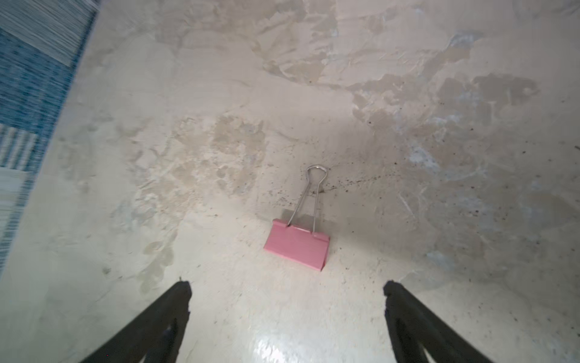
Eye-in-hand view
the pink binder clip at <298, 248> lateral displacement - right 1 centimetre
the pink binder clip at <298, 248> depth (from camera) - 18 centimetres
